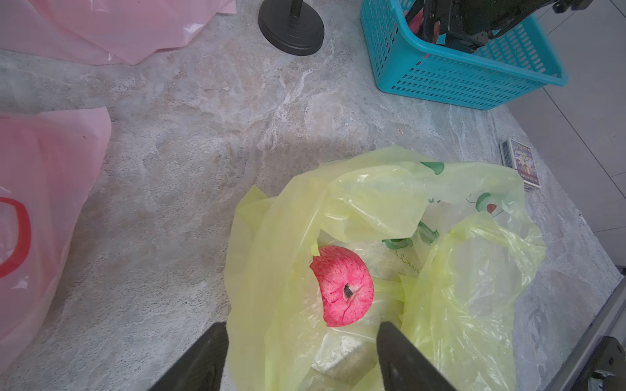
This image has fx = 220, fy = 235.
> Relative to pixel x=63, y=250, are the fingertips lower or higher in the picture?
lower
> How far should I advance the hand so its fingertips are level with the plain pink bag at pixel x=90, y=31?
200 mm
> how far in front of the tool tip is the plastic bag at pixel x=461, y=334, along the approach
68 mm
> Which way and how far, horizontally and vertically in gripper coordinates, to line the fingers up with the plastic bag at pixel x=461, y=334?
147 mm right; 107 mm down
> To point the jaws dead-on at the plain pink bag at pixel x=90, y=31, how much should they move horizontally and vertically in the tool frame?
210 mm left; 132 mm up
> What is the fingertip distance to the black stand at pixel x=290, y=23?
410 mm
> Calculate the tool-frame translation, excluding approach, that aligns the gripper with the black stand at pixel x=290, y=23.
24 mm left; 171 mm up
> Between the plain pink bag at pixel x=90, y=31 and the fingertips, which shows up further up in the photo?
the plain pink bag at pixel x=90, y=31
